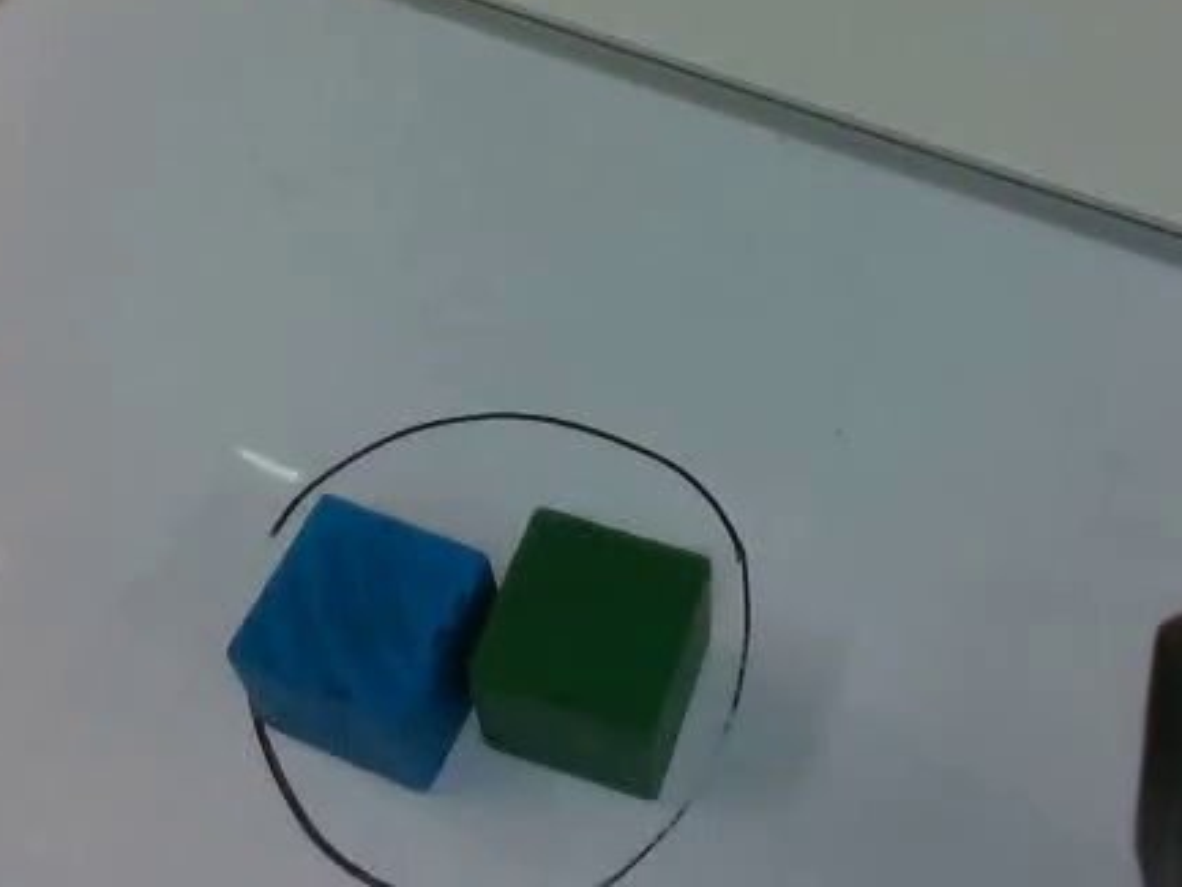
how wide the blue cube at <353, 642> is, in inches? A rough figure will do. About 2 inches
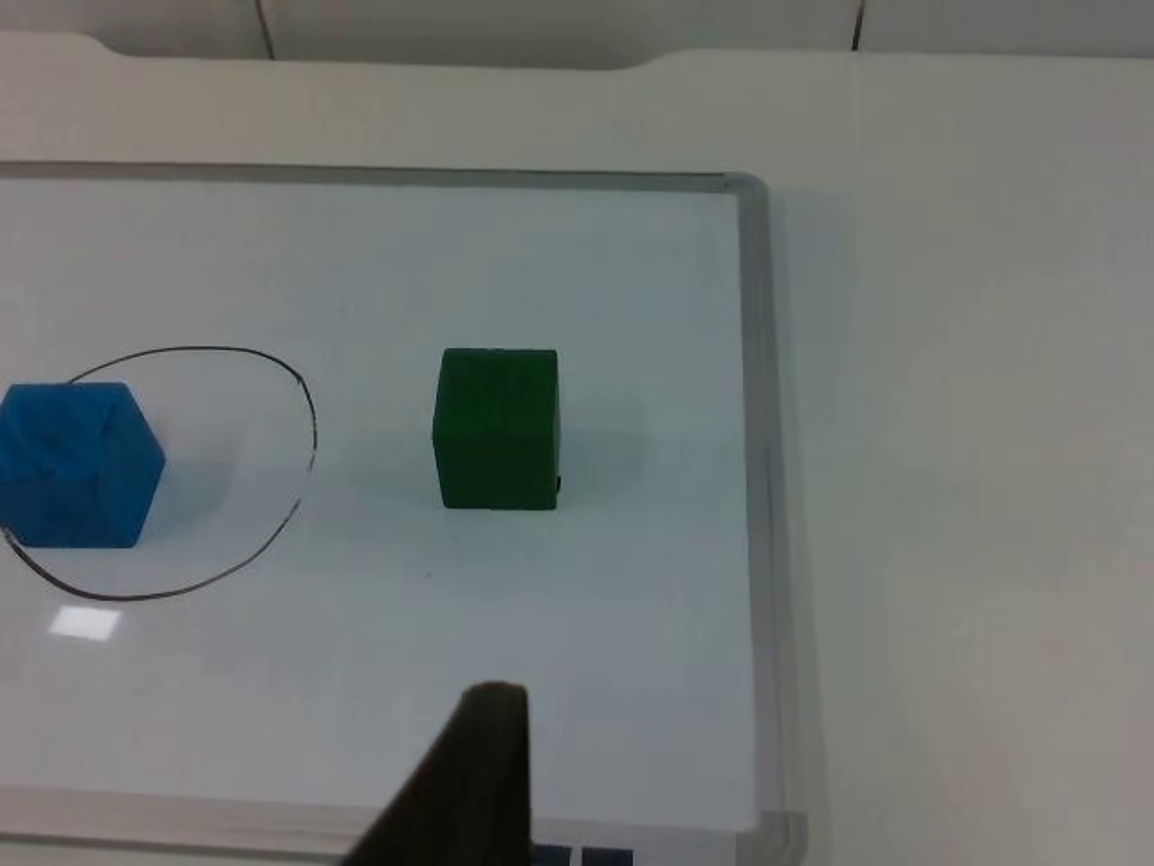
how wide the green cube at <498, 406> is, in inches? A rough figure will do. About 2 inches
